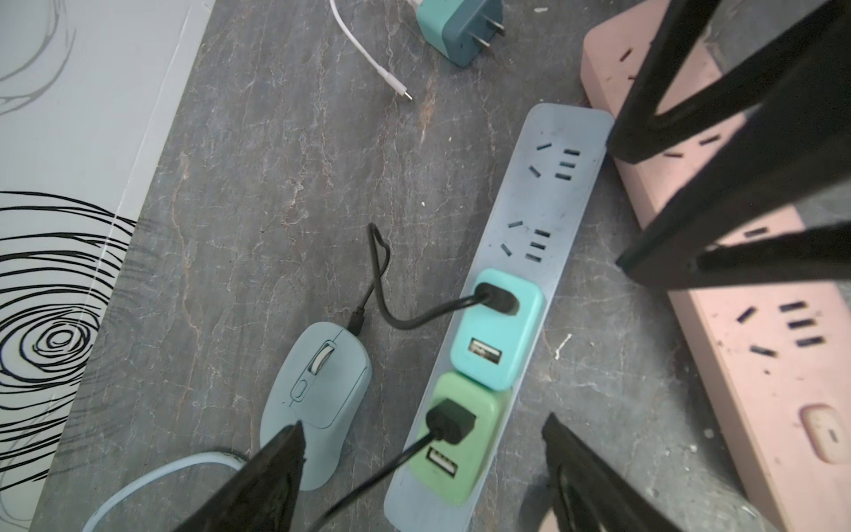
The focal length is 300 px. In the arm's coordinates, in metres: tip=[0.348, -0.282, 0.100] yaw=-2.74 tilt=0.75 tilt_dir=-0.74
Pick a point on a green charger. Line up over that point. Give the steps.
Green charger: at (461, 461)
Going straight down, the gripper lands at: (431, 430)
Gap right in the picture ~ 0.008 m
Gap up in the picture ~ -0.013 m
Picture right, in the arm's axes = (cos(yaw), sin(yaw)) = (cos(-2.74), sin(-2.74)) = (-0.920, -0.391)
Picture up, in the arm's axes = (-sin(yaw), cos(yaw)) = (0.391, -0.920)
Move = gap right * picture right + gap up * picture up = 0.008 * (-0.920, -0.391) + (-0.013) * (0.391, -0.920) = (-0.012, 0.009) m
New position = tip + move = (0.348, -0.282) + (-0.012, 0.009) = (0.336, -0.273) m
Length of the move = sqrt((-0.012)**2 + 0.009**2) = 0.015 m
Lined up before moving (within 0.02 m)? 0.015 < 0.02, so yes
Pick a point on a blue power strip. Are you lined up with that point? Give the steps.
Blue power strip: at (558, 194)
Going straight down, the gripper lands at: (431, 430)
Gap right in the picture ~ 0.051 m
Gap up in the picture ~ 0.095 m
Picture right, in the arm's axes = (cos(yaw), sin(yaw)) = (cos(-2.74), sin(-2.74)) = (-0.920, -0.391)
Picture up, in the arm's axes = (-sin(yaw), cos(yaw)) = (0.391, -0.920)
Move = gap right * picture right + gap up * picture up = 0.051 * (-0.920, -0.391) + 0.095 * (0.391, -0.920) = (-0.010, -0.107) m
New position = tip + move = (0.348, -0.282) + (-0.010, -0.107) = (0.338, -0.389) m
Length of the move = sqrt((-0.010)**2 + (-0.107)**2) = 0.107 m
Lined up (within 0.02 m)? 0.107 >= 0.02, so no
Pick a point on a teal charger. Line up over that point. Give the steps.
Teal charger: at (494, 331)
Going straight down, the gripper lands at: (431, 430)
Gap right in the picture ~ 0.021 m
Gap up in the picture ~ 0.030 m
Picture right, in the arm's axes = (cos(yaw), sin(yaw)) = (cos(-2.74), sin(-2.74)) = (-0.920, -0.391)
Picture up, in the arm's axes = (-sin(yaw), cos(yaw)) = (0.391, -0.920)
Move = gap right * picture right + gap up * picture up = 0.021 * (-0.920, -0.391) + 0.030 * (0.391, -0.920) = (-0.008, -0.036) m
New position = tip + move = (0.348, -0.282) + (-0.008, -0.036) = (0.340, -0.318) m
Length of the move = sqrt((-0.008)**2 + (-0.036)**2) = 0.037 m
Lined up before moving (within 0.02 m)? 0.037 >= 0.02, so no
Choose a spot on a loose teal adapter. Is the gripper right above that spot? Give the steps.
Loose teal adapter: at (461, 27)
Going straight down, the gripper lands at: (431, 430)
Gap right in the picture ~ 0.004 m
Gap up in the picture ~ 0.210 m
Picture right, in the arm's axes = (cos(yaw), sin(yaw)) = (cos(-2.74), sin(-2.74)) = (-0.920, -0.391)
Picture up, in the arm's axes = (-sin(yaw), cos(yaw)) = (0.391, -0.920)
Move = gap right * picture right + gap up * picture up = 0.004 * (-0.920, -0.391) + 0.210 * (0.391, -0.920) = (0.078, -0.195) m
New position = tip + move = (0.348, -0.282) + (0.078, -0.195) = (0.426, -0.477) m
Length of the move = sqrt(0.078**2 + (-0.195)**2) = 0.210 m
Lined up (within 0.02 m)? 0.210 >= 0.02, so no
